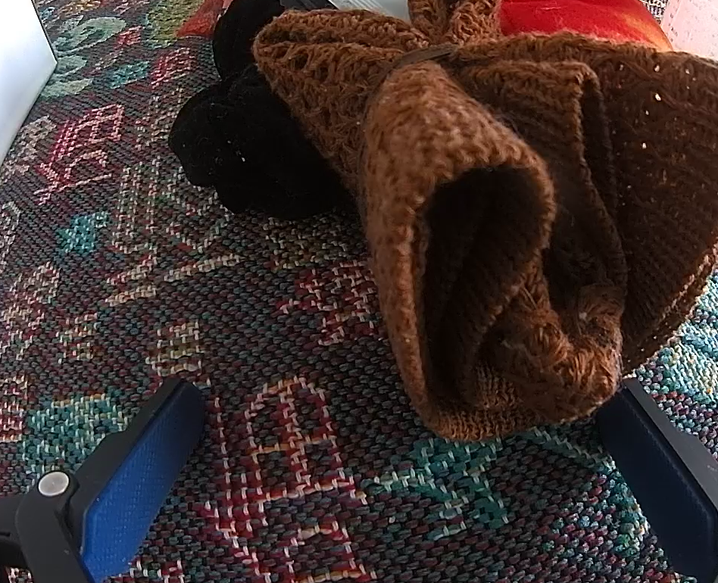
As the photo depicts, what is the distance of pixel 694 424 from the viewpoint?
10.0cm

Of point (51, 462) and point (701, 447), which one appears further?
point (51, 462)

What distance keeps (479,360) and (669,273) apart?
0.038m

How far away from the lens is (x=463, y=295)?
0.228 feet

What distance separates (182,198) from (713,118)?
156mm

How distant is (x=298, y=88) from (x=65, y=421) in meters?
0.114

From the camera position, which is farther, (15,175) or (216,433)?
(15,175)

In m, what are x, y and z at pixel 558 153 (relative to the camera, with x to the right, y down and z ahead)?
(0.029, -0.020, 0.062)

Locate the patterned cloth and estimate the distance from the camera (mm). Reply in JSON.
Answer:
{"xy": [241, 486], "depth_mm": 105}

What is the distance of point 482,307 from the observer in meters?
0.068

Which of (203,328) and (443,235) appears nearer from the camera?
(443,235)

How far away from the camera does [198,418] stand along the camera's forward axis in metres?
0.112

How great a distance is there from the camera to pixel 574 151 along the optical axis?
0.060 m

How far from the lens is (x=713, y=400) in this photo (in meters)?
0.103

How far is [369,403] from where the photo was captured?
0.375 feet

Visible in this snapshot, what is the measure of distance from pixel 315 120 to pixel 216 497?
0.310ft

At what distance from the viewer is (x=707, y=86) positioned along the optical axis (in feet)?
0.175

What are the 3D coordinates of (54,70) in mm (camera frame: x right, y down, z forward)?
(-197, -131, 224)
